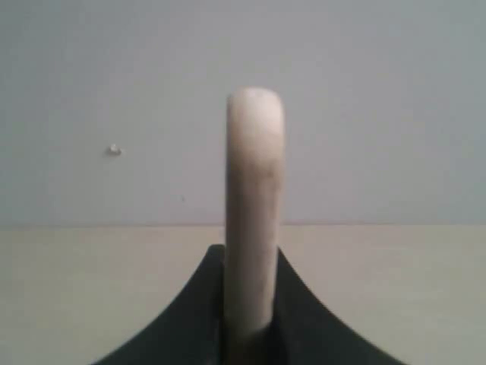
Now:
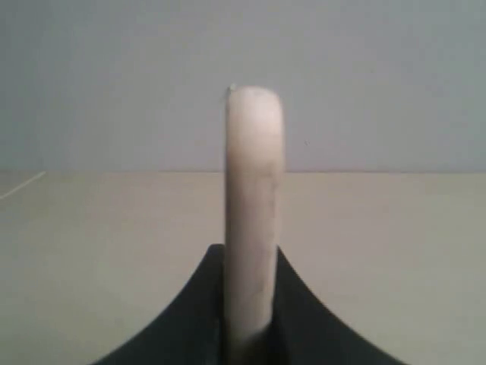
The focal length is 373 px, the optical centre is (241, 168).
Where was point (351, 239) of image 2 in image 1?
hidden
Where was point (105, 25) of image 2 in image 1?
out of view
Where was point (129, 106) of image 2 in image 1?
[0, 160]
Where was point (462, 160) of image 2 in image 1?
[307, 215]
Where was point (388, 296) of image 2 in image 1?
hidden
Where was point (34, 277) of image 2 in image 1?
out of view
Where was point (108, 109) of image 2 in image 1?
out of view
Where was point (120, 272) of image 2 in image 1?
out of view
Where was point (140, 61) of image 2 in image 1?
[15, 117]
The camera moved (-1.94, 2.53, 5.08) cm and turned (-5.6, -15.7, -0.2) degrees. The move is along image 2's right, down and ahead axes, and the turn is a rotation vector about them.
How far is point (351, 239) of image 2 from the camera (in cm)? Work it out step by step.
In image 1: hidden, so can't triangulate
Depth ≈ 36.1 cm
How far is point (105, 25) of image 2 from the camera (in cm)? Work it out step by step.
In image 1: out of view, so can't triangulate
Depth ≈ 51.7 cm
